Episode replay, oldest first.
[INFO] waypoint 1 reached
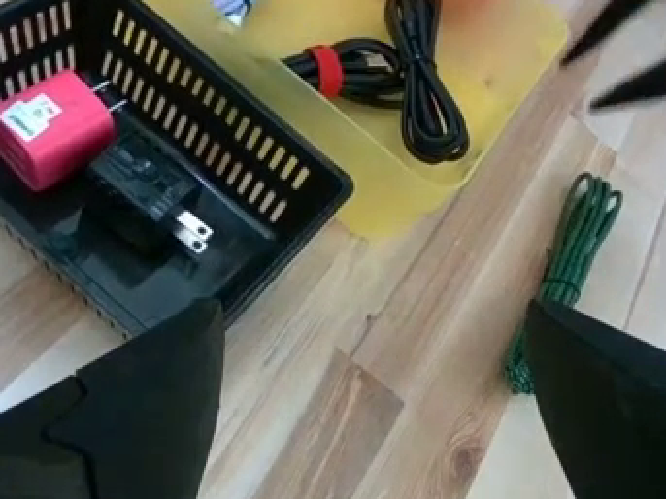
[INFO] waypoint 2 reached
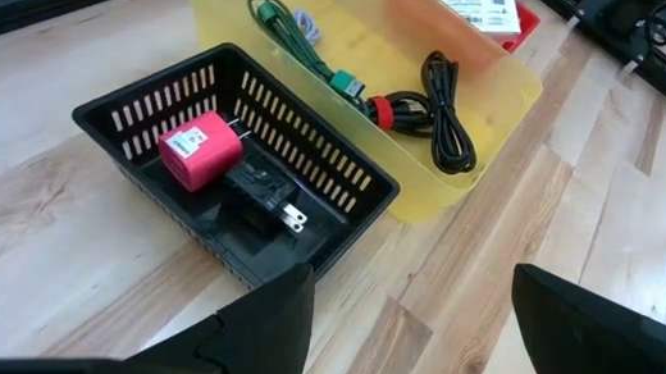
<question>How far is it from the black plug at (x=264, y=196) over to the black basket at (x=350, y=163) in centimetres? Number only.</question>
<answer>6.0</answer>
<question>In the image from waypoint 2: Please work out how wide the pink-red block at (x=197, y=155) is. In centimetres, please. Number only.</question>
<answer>4.8</answer>
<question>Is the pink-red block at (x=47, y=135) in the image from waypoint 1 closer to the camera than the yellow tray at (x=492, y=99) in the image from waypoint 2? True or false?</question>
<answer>true</answer>
